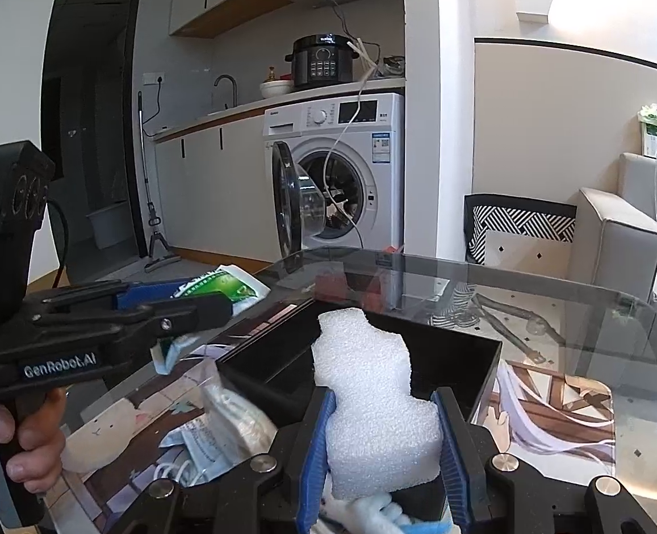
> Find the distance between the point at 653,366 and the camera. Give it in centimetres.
27.4 cm
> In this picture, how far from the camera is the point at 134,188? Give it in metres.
2.092 m
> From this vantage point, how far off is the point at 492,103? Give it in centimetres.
136.9 cm
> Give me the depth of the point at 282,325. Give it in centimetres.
29.0 cm
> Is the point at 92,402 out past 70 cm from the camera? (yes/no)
no
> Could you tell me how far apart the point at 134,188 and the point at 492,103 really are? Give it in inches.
86.7 in
